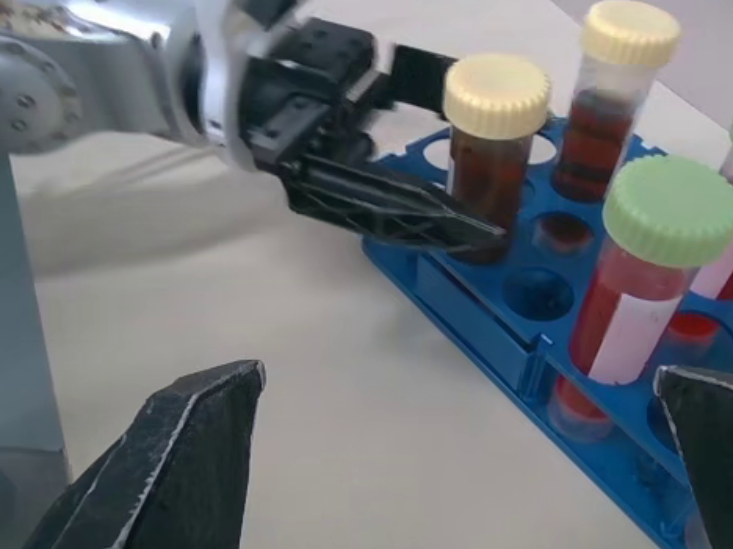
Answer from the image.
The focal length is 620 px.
If the gripper fingers can only open to 2 centimetres, is the green screw cap at 669,211 narrow enough to fit between them?
Answer: No.
To bring the white label over to the green screw cap at 669,211, does the robot need to move it down or up in the image?
Answer: Up.
